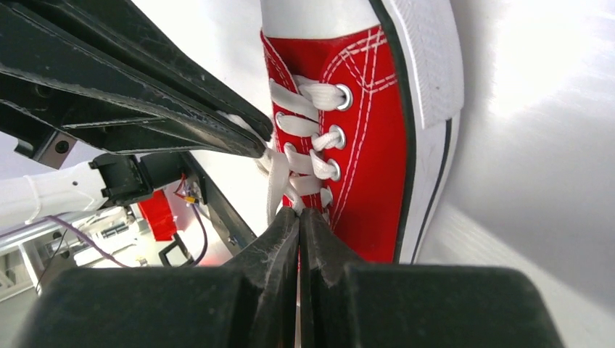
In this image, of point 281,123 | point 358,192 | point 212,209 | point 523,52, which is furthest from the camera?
point 212,209

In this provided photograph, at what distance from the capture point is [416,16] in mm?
99

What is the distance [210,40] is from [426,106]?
0.809 feet

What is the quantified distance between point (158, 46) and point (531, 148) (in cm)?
13.6

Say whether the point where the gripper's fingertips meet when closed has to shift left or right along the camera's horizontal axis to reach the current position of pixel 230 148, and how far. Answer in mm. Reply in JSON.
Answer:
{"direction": "left", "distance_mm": 28}

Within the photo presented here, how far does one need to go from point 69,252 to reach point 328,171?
1.197 metres

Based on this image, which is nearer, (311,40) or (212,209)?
(311,40)

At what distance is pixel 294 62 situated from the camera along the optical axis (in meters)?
0.135

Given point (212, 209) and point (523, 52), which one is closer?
point (523, 52)

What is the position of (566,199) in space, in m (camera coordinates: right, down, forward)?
(0.092, 0.009, 0.109)

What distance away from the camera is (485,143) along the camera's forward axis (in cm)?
12.4

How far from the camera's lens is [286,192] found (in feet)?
0.455

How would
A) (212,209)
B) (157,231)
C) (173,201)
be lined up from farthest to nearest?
(157,231)
(173,201)
(212,209)

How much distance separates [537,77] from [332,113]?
0.070 m

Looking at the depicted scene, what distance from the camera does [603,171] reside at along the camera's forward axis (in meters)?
0.097

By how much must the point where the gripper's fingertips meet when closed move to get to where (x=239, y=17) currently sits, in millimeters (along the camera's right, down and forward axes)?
(-47, -136, 86)

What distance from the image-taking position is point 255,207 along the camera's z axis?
1.206ft

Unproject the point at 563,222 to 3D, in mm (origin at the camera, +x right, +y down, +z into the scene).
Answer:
(94, 18, 112)

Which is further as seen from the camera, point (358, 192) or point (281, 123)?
point (281, 123)

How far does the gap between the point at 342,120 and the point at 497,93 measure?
5.7 cm

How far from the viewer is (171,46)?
0.108 metres

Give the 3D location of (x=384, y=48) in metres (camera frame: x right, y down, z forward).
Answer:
(0.026, -0.041, 0.103)

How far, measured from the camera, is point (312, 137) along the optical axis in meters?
0.146

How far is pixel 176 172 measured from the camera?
562 millimetres

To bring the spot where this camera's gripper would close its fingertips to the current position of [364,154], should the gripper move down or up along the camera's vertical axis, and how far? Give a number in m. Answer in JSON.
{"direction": "up", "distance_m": 0.025}

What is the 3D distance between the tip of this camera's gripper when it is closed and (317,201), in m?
0.009

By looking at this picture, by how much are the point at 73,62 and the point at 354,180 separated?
10.4 centimetres
